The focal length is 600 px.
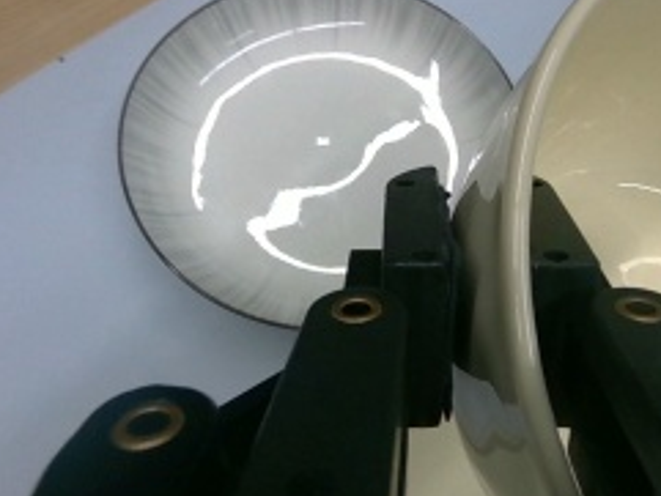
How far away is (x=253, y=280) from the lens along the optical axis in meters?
0.26

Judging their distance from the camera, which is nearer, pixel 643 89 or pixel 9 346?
pixel 643 89

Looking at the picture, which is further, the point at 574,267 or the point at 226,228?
the point at 226,228

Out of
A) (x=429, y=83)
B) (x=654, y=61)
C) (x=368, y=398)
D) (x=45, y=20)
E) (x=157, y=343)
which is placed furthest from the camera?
(x=45, y=20)

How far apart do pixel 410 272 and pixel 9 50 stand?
0.34 metres

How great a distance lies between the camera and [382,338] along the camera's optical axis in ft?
0.23

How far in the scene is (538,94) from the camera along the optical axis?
8.2 cm

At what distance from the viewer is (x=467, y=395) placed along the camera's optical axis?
0.09 m

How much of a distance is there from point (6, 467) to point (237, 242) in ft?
0.41

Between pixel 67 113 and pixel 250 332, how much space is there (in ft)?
0.47

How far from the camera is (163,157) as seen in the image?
0.28 meters

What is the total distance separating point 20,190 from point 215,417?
0.27 m

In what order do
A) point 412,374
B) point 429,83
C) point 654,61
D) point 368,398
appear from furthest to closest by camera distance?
point 429,83, point 654,61, point 412,374, point 368,398

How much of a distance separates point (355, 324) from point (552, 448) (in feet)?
0.09

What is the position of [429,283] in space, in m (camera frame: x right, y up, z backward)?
(0.014, -0.005, -0.081)

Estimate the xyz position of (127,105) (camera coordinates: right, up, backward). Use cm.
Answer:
(-8.7, 6.2, -27.4)

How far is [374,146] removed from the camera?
0.974 feet

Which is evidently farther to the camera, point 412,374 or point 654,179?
point 654,179

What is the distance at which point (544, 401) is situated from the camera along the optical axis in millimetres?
71

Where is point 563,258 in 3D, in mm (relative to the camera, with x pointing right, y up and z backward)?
(33, -2, -81)

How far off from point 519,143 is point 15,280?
0.26m

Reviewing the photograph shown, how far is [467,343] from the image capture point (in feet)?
0.29

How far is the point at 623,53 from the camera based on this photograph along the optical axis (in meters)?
0.12
